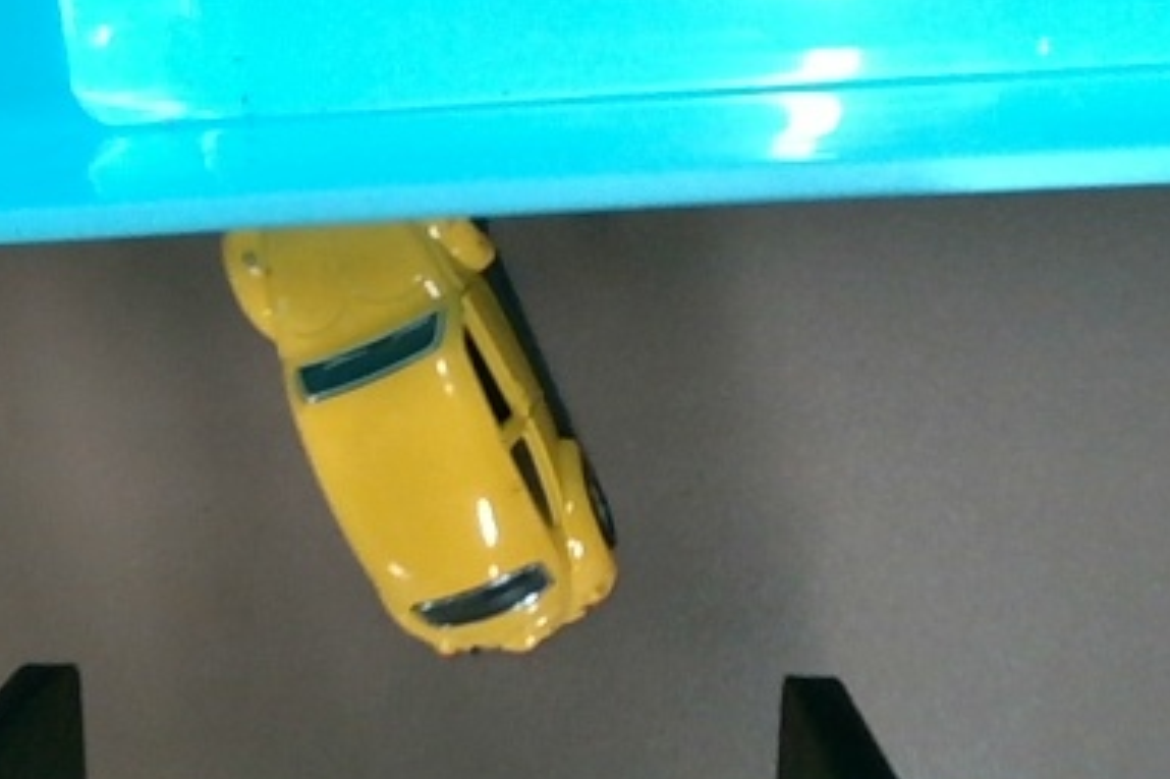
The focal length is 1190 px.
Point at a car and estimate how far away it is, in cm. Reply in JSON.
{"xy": [453, 471], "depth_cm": 21.2}
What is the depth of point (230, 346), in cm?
24.8
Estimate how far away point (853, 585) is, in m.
0.243
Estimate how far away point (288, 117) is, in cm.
23.5
